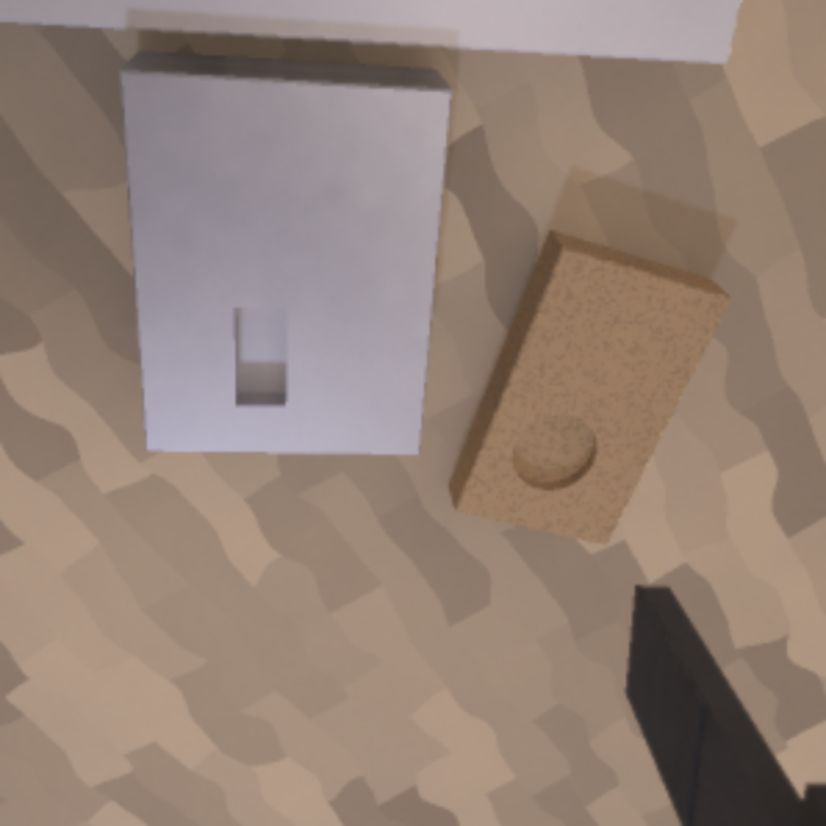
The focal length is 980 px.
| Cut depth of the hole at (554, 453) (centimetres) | 0.4 |
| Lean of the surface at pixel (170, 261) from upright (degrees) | 90 |
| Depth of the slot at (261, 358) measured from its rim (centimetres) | 0.7 |
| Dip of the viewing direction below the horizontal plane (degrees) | 62 |
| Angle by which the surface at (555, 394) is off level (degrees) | 0 |
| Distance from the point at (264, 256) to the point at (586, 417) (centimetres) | 8.6 |
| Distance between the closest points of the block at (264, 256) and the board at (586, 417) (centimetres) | 1.7 |
